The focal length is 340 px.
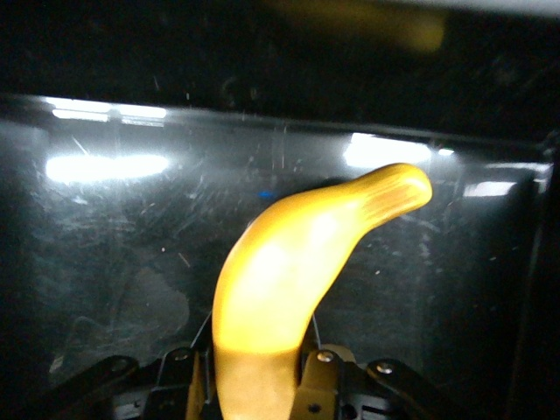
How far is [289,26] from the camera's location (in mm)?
85

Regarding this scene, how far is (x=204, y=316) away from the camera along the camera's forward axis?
166 millimetres

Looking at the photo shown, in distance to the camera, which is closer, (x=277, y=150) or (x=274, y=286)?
(x=274, y=286)

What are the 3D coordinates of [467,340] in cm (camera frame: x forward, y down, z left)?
(16.9, 6.4, -9.3)

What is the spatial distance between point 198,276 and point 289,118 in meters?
0.086

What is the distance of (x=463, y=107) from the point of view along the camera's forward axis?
12.7 cm

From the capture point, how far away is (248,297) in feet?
0.358

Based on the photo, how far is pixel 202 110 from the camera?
15.4 cm

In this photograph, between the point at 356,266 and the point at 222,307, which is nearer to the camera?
the point at 222,307

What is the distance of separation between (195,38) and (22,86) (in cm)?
9.9

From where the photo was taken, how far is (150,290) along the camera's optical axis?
164 mm

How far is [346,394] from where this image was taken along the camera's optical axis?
4.08 inches

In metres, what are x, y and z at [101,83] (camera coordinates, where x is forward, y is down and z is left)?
(0.131, -0.051, 0.071)

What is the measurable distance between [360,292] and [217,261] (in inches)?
2.80

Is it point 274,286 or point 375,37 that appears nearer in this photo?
point 375,37

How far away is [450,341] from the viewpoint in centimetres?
16.9

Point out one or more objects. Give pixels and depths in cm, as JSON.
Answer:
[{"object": "banana", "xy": [297, 271], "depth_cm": 11.1}]

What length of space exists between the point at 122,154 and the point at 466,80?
142 millimetres
